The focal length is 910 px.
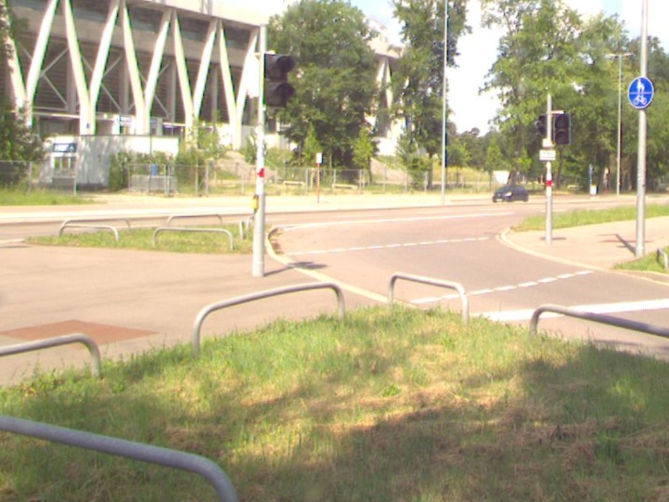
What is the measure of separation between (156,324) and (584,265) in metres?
9.52

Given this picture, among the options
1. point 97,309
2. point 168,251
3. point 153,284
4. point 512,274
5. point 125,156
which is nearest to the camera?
point 97,309

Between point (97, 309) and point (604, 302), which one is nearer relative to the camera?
point (97, 309)

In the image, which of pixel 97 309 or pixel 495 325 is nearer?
pixel 495 325

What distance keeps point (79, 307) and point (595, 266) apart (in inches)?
375

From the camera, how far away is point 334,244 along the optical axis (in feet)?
68.2

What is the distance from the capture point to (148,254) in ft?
56.3

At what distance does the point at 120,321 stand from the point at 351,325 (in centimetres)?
243

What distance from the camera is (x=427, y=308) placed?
9447 mm

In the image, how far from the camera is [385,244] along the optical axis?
69.5ft

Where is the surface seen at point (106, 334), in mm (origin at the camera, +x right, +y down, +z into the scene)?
(-2038, 713, 8724)

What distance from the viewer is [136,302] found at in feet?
34.9

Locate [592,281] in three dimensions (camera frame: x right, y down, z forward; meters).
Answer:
(3.98, 0.46, 13.73)

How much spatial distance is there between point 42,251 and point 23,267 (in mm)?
3506

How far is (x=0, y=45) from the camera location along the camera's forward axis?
47.8 m

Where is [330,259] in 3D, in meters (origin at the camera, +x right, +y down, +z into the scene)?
(-0.01, 0.13, 16.89)

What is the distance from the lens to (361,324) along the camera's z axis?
26.9 ft

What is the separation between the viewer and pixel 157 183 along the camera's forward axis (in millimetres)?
63489

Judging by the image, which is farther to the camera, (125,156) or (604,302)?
(125,156)

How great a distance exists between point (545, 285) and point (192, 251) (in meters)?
7.50

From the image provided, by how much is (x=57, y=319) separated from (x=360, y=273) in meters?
5.64

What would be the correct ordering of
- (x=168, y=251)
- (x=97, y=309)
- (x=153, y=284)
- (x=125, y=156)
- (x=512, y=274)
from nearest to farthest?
(x=97, y=309) < (x=153, y=284) < (x=512, y=274) < (x=168, y=251) < (x=125, y=156)

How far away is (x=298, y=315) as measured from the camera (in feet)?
31.4
